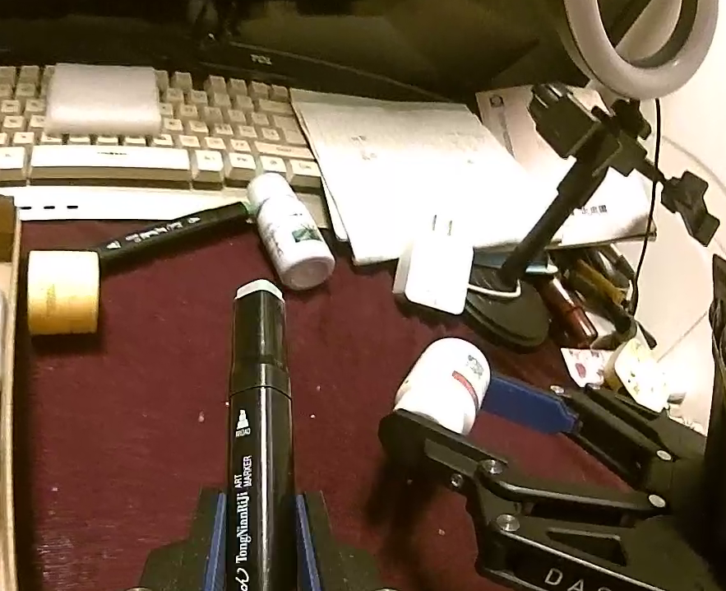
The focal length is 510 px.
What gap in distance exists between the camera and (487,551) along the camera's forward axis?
0.128 metres

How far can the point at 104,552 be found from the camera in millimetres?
155

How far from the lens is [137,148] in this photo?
0.306m

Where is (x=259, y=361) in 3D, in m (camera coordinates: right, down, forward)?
(-0.027, 0.017, 0.131)

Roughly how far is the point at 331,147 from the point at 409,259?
118 millimetres

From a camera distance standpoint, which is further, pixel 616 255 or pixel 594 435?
pixel 616 255

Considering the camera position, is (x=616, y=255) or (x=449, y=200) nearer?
(x=449, y=200)

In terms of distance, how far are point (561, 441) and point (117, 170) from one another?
0.346m

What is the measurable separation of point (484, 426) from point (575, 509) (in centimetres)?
16.0

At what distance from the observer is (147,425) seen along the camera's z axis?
0.204 m

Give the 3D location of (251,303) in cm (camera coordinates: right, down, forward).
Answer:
(-3.2, 0.2, 14.4)

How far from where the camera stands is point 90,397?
20.0cm

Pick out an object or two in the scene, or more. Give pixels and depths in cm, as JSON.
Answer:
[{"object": "black marker", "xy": [260, 476], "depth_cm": 11.0}, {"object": "desk", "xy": [141, 426], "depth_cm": 20.1}]

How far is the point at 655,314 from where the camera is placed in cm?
47.2

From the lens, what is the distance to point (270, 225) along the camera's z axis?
0.307 metres

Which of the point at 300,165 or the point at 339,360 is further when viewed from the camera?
the point at 300,165

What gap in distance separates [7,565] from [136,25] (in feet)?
1.212

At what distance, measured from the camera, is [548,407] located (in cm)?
21.6
